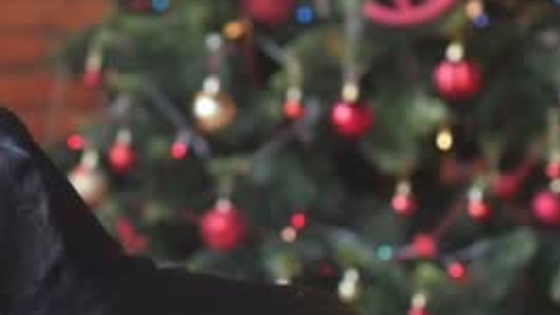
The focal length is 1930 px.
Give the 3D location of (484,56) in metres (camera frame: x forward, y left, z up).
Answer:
(3.19, -0.34, 0.17)

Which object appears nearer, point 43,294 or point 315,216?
point 43,294

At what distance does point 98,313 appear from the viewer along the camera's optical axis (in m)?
1.46

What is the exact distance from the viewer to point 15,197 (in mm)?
1475

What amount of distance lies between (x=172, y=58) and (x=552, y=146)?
2.13 feet

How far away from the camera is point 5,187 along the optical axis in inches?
58.1

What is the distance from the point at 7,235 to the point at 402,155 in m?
1.68

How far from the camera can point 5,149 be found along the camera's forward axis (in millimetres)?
1473

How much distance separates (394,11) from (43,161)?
5.58 ft

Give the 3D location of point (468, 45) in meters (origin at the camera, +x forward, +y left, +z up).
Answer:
(3.15, -0.31, 0.18)

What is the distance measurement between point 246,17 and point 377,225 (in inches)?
16.5

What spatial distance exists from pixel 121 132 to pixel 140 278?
5.67ft

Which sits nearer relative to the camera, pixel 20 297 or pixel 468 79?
pixel 20 297

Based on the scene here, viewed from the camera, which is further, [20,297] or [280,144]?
[280,144]

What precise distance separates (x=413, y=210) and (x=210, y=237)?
350 mm

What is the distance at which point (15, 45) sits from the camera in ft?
13.5

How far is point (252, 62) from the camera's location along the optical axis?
10.8 feet

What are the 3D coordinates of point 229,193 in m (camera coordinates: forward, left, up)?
(3.14, 0.08, -0.06)

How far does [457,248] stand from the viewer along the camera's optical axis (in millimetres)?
3177

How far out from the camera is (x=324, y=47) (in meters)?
3.13

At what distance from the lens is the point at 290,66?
3132 mm
